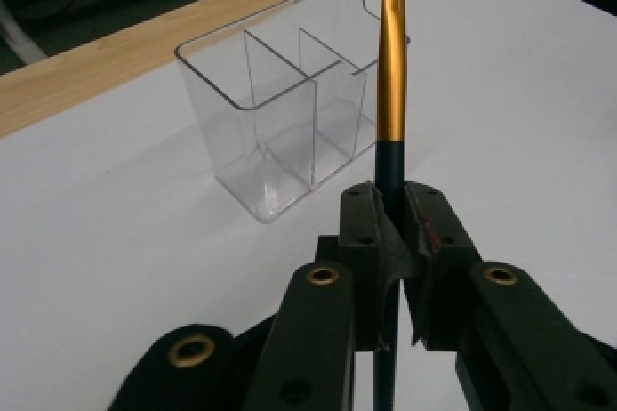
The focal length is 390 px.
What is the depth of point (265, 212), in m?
0.247
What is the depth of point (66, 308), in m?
0.211
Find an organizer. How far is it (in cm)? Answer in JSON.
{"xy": [278, 70], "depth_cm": 21.5}
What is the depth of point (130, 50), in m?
0.372
